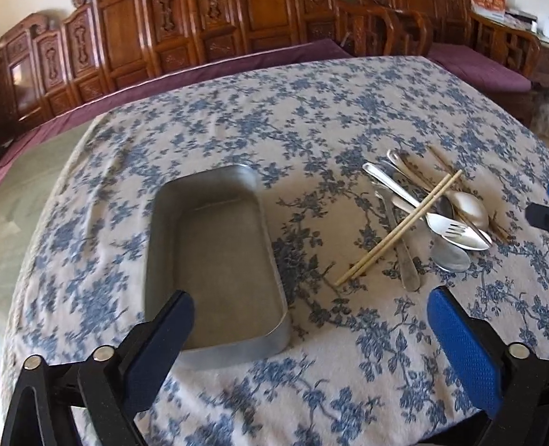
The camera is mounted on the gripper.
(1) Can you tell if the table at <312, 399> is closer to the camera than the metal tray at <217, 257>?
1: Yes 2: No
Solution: 1
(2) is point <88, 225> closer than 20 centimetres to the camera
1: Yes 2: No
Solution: 2
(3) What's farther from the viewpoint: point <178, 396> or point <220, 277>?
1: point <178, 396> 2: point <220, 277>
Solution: 2
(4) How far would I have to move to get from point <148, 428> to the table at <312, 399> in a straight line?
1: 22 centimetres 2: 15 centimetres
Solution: 2
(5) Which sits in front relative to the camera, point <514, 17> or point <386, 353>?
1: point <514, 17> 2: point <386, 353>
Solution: 2
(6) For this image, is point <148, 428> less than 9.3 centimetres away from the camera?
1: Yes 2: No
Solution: 2
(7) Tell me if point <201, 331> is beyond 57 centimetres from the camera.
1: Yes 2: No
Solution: 2
